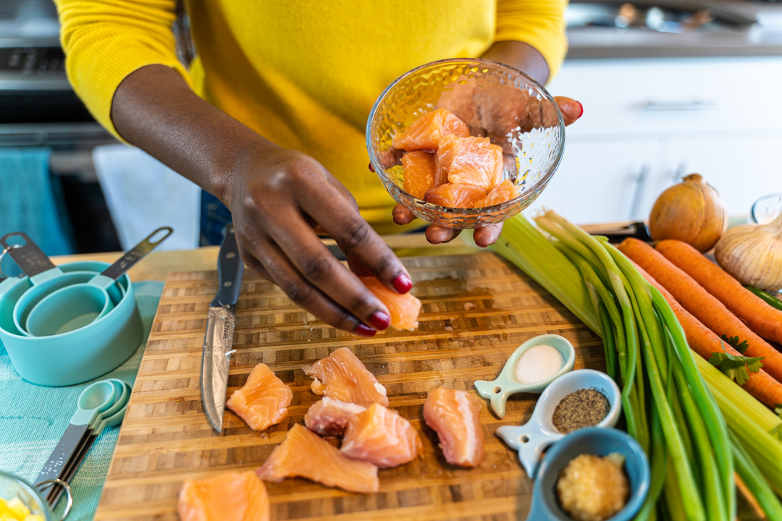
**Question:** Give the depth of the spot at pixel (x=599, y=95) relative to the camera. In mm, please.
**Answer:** Depth: 1002 millimeters.

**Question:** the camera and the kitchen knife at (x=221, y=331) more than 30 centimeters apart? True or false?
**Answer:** True

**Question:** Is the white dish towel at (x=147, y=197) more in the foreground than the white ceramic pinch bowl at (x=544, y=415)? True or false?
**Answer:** False

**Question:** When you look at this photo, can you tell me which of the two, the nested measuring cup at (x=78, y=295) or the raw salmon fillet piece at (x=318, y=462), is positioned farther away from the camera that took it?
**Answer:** Farther: the nested measuring cup

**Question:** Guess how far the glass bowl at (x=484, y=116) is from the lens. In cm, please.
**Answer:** Roughly 53.4 centimeters.

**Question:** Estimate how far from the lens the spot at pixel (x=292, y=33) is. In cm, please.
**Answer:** Around 54.9 centimeters.

